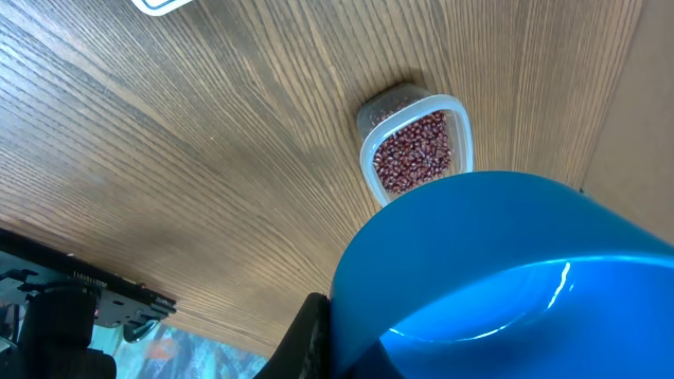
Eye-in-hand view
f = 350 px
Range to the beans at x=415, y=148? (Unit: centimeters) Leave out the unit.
39.0

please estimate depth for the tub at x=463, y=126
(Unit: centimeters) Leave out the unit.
35.3

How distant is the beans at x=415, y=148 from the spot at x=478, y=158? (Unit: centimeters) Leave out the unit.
19.0

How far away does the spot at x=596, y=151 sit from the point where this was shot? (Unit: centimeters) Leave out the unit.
63.2

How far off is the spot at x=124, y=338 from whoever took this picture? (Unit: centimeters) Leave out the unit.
50.3

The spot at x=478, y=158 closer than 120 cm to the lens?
Yes

